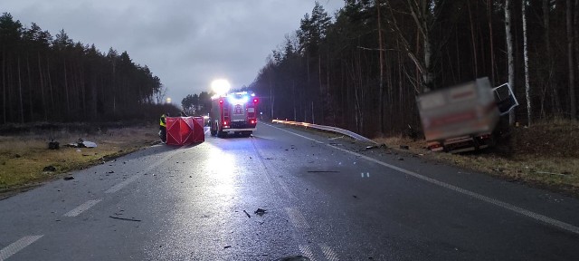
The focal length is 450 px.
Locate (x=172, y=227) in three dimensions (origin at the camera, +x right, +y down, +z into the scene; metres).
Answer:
(-1.63, 1.35, 6.20)

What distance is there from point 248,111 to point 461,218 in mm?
26350

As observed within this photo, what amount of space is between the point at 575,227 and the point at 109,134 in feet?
121

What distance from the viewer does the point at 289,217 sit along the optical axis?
662 cm

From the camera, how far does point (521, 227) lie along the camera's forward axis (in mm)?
5711

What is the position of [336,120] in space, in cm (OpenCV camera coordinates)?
(686, -150, 6450)

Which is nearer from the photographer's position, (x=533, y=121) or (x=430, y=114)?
(x=430, y=114)

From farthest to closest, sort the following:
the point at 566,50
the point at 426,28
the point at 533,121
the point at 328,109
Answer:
the point at 328,109
the point at 566,50
the point at 533,121
the point at 426,28

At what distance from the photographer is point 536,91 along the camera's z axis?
3039 centimetres

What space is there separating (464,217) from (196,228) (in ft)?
12.4

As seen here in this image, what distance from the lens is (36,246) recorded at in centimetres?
543

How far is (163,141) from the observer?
1089 inches

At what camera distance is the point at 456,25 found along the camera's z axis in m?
38.7

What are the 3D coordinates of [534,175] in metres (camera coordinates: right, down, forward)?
(5.38, 0.98, 9.80)

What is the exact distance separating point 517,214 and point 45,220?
701cm

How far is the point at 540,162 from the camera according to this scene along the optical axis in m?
11.9

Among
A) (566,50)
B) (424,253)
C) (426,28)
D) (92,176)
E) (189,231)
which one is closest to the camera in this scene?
(424,253)

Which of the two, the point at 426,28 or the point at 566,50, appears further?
the point at 566,50

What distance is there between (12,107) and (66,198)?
223 ft

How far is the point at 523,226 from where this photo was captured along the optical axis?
579 cm

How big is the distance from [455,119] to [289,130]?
35.4 metres

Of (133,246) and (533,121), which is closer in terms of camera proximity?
(133,246)

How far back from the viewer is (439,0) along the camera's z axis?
19594mm
